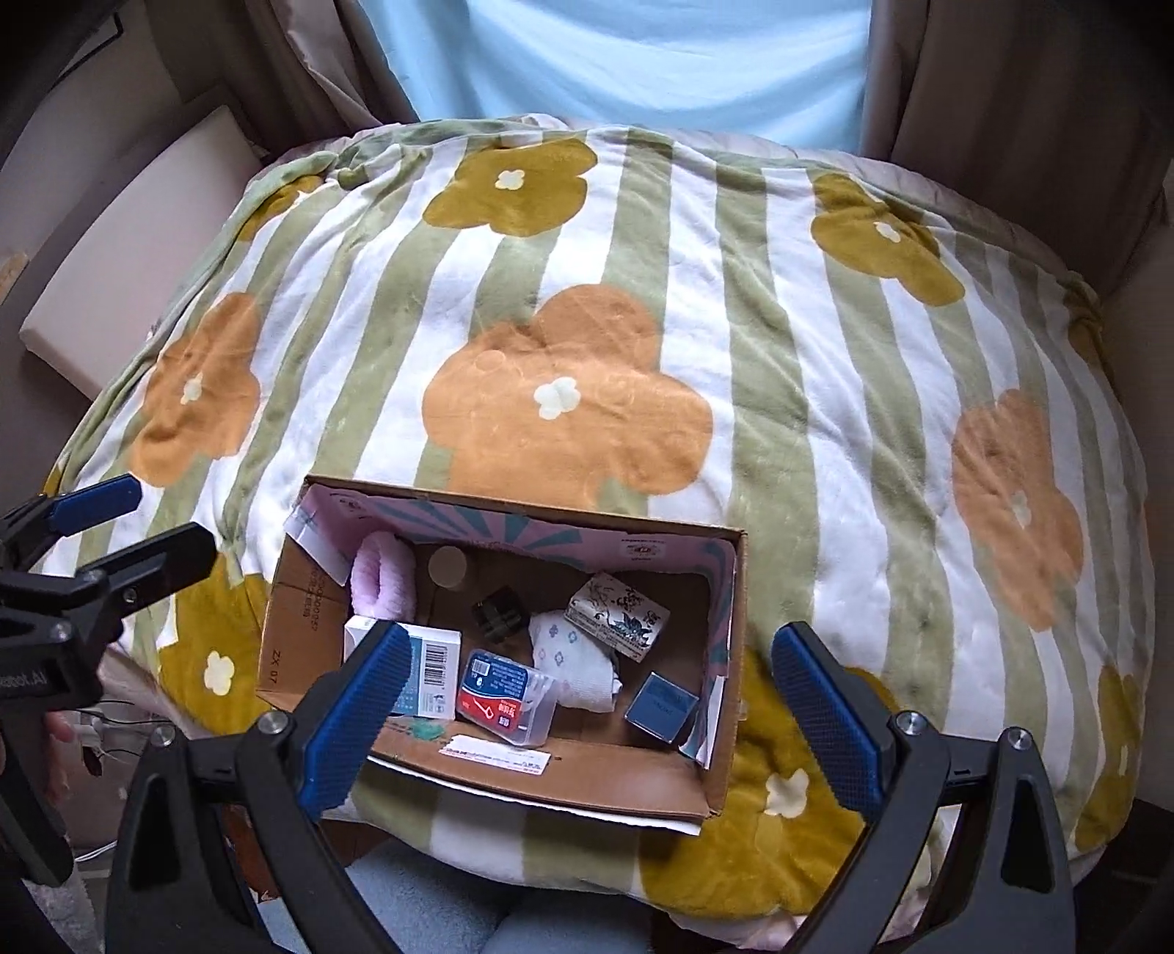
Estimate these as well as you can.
Operator: What camera-frame translation would place the white patterned cloth at (577, 657) exactly where the printed packet at (616, 613) is (left/right, up/down, forward/back)? (in cm)
Robot: right 2.6 / up 2.9 / forward 0.4
Operator: Based on the image, is the printed packet at (616, 613) more than 13 cm across?
Robot: No
Operator: the spot where the dark blue box at (660, 708) is: what camera-relative move (left/right, up/down, forward/back) gets the printed packet at (616, 613) there? (in cm)
Robot: right 2.8 / down 6.1 / back 1.9
